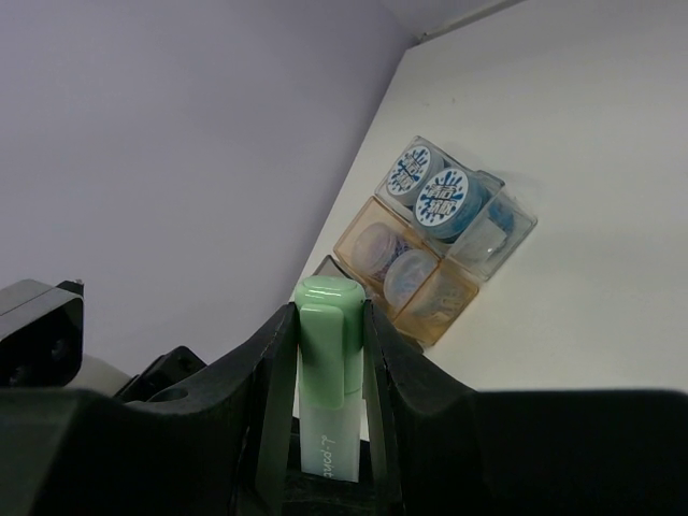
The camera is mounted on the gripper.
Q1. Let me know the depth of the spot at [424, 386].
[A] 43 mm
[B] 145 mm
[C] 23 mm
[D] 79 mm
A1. D

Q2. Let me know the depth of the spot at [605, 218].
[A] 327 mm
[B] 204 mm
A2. A

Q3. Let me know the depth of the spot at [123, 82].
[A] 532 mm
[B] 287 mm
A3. A

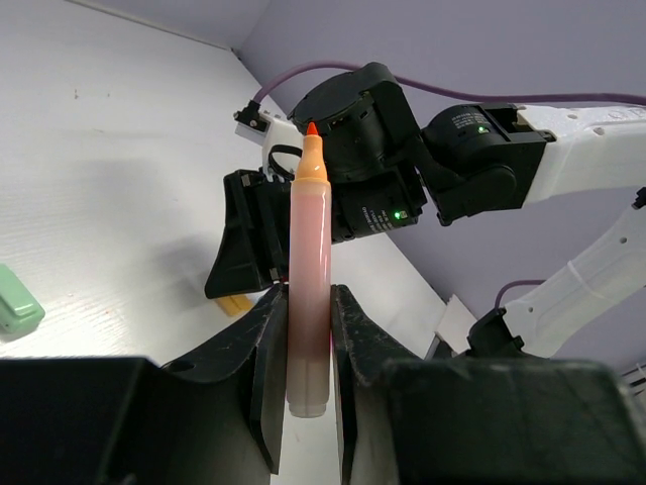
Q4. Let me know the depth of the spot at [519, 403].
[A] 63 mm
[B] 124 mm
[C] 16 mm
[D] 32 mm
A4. D

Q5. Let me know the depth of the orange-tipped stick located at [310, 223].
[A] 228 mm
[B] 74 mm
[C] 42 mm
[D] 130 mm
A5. D

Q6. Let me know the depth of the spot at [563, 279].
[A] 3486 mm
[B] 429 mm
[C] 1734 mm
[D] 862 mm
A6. B

